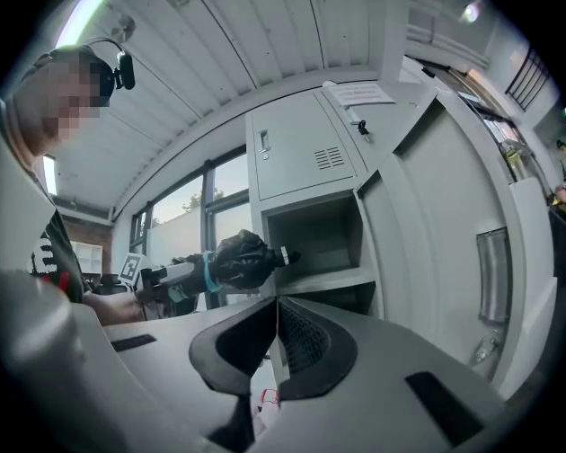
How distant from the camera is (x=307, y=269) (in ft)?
2.252

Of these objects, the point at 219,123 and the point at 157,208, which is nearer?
the point at 219,123

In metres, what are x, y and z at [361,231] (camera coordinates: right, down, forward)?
(0.228, 0.014, 0.363)

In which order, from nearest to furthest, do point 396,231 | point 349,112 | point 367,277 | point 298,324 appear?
point 298,324
point 396,231
point 367,277
point 349,112

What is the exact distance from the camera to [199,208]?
4.682 feet

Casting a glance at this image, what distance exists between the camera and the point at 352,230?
47.9cm

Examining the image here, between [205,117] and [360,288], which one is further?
[205,117]

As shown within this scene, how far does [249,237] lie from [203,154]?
1.805 metres

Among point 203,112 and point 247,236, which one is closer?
point 247,236

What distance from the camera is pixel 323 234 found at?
0.694 metres

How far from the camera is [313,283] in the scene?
0.348 meters

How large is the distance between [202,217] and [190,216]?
30.6 centimetres

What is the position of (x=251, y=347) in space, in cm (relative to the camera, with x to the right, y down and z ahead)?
(-2.1, 7.8, 6.9)

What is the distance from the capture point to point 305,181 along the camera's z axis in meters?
0.338

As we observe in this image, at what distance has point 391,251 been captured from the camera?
0.214 meters

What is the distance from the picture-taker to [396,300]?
196mm

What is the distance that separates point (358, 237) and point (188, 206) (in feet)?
6.185

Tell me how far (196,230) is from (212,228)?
24.6 centimetres

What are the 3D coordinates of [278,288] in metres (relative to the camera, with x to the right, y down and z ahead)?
(-0.011, 0.167, 0.342)

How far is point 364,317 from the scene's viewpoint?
0.065 m

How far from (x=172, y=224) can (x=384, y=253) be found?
2183 millimetres

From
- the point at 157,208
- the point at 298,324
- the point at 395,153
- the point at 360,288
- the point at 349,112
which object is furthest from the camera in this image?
the point at 157,208

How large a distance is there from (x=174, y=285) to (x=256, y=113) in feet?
2.102
